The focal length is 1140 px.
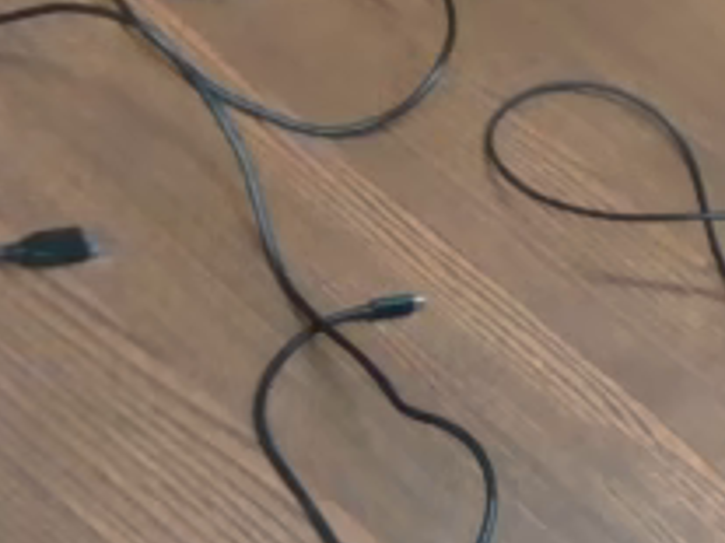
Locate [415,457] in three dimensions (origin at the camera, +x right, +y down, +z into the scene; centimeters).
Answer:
(2.6, 8.9, 54.2)

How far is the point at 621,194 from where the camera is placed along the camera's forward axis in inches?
26.90

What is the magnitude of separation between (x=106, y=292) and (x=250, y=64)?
17.6 cm

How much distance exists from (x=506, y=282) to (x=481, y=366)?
0.058 meters

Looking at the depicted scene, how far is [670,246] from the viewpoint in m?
0.667

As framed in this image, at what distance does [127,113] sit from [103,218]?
7.1 cm

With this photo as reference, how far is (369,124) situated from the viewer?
2.179ft

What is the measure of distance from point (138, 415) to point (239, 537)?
0.237 feet

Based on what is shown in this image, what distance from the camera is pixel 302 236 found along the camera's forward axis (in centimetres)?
60.4

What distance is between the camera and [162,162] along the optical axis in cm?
61.2

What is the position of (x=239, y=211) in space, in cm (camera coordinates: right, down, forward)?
(-6.0, -2.9, 60.4)

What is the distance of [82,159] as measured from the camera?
60.1 cm

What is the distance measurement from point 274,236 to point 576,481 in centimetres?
19.8

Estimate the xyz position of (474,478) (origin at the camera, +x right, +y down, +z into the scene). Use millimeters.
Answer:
(55, 100, 543)

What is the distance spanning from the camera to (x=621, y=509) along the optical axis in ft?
1.807

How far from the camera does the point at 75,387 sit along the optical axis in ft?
1.722

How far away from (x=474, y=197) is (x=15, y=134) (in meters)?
0.239

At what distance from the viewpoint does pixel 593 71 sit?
74.3 centimetres
